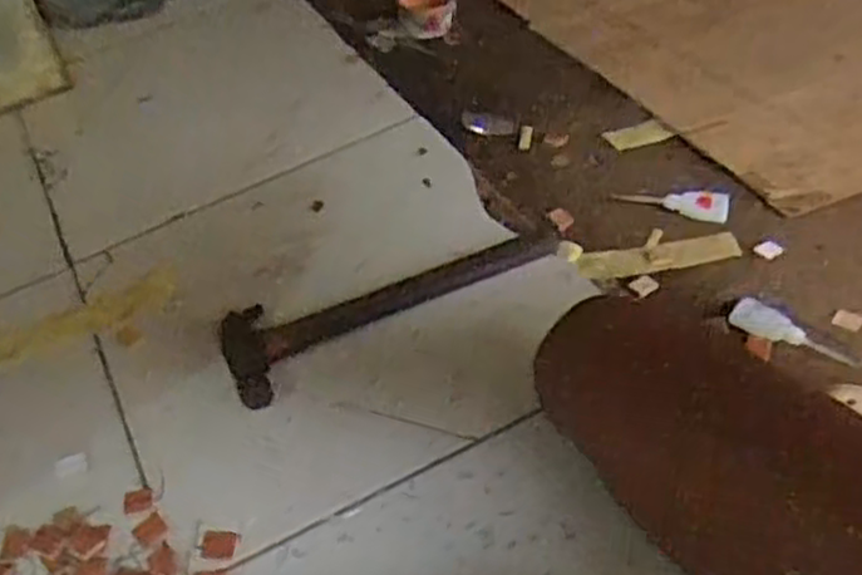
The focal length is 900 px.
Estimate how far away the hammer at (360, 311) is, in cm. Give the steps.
Edge pixels: (242, 403), (558, 239)
Real size across the line of sight ≈ 31.1 cm
Apparent size = √((558 - 242)² + (403 - 239)²) = 356 px
Distance = focal length × real size / apparent size = 900 × 31.1 / 356 = 78.6 cm
